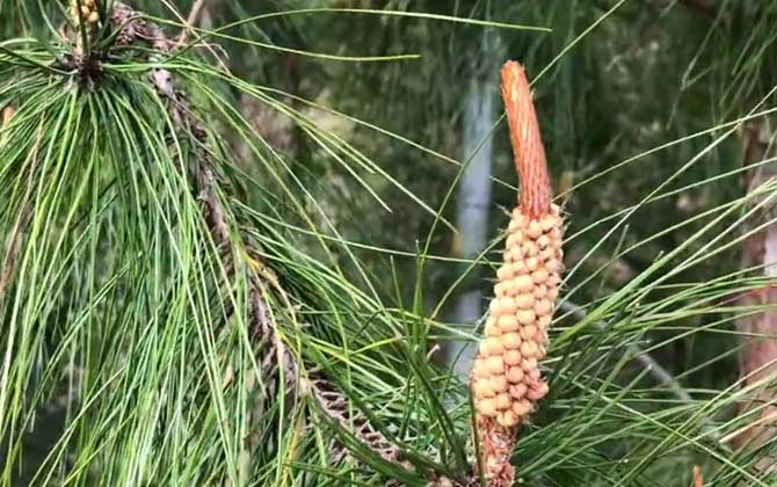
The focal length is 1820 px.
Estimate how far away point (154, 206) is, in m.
0.737
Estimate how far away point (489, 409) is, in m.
0.623
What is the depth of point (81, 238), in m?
0.749
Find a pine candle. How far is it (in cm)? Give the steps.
Location: (520, 291)
Edges: (502, 482), (520, 65)
Apparent size = sqrt((520 - 502)^2 + (482 - 65)^2) = 417 px
Physical size: about 14.0 cm
Distance from the camera = focal length * physical size / apparent size = 1820 * 14.0 / 417 = 61.1 cm
